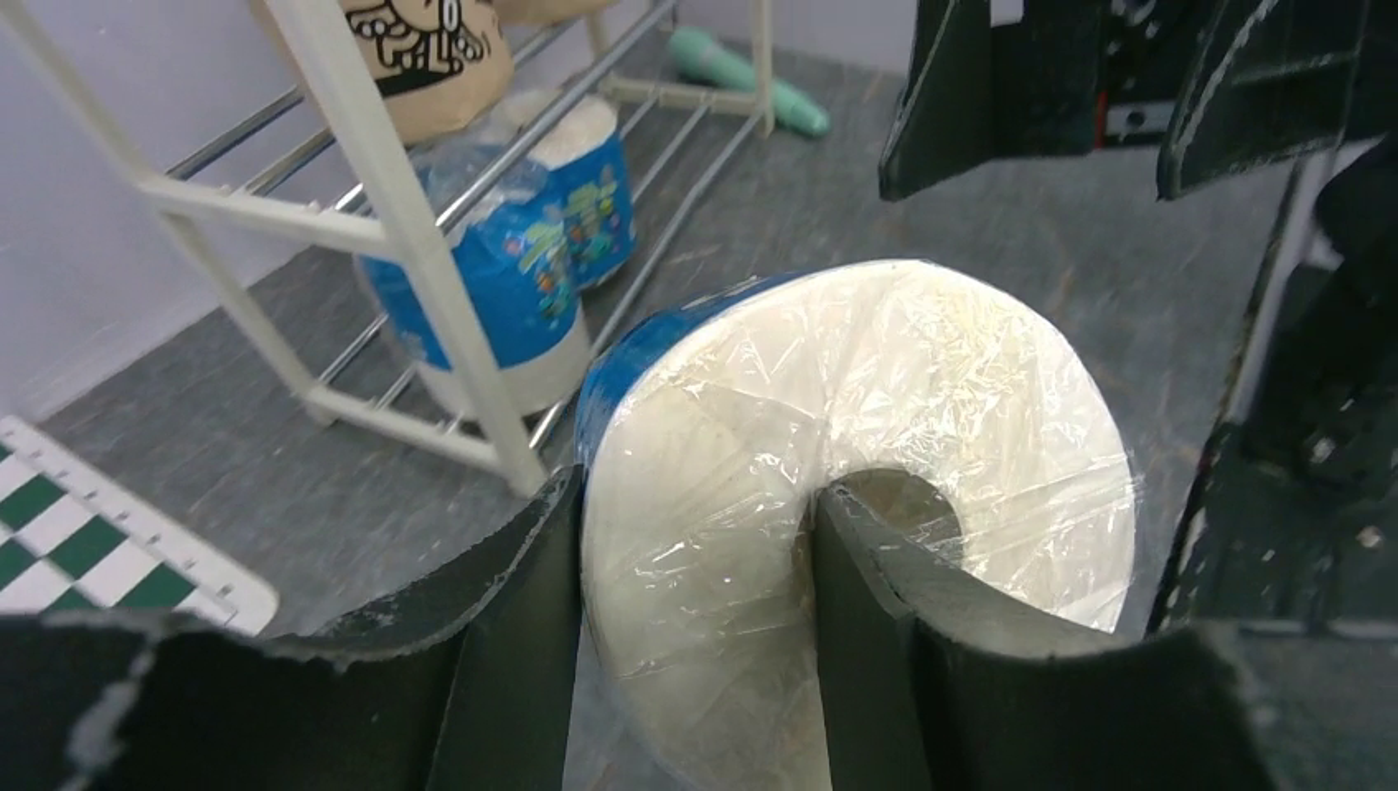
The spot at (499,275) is 13.7 cm above the floor.
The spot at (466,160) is 18.4 cm above the floor.
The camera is 36.6 cm above the floor.
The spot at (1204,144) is 26.3 cm above the floor.
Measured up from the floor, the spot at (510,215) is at 15.0 cm.
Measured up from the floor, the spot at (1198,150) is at 26.3 cm.
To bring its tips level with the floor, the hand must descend 24.2 cm.
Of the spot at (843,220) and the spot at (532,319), the spot at (843,220) is lower.
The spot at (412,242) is 19.4 cm above the floor.
